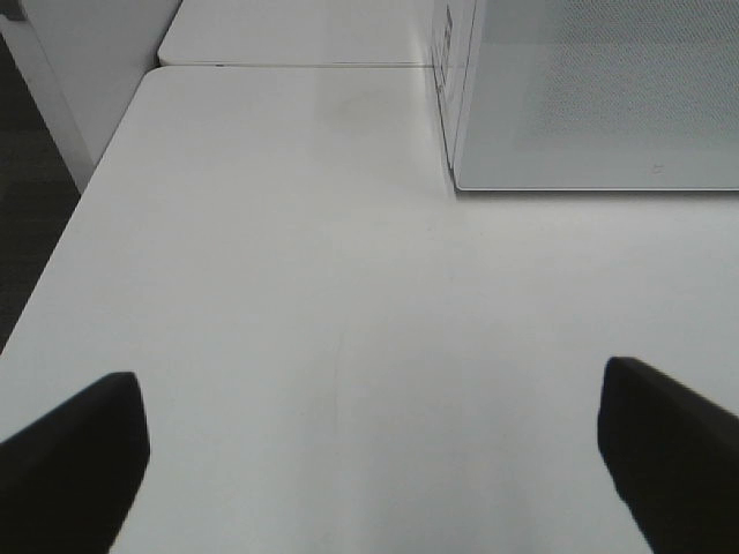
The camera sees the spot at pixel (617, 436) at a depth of 11.4 centimeters.
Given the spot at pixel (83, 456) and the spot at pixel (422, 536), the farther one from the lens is the spot at pixel (422, 536).
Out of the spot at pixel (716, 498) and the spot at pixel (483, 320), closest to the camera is the spot at pixel (716, 498).
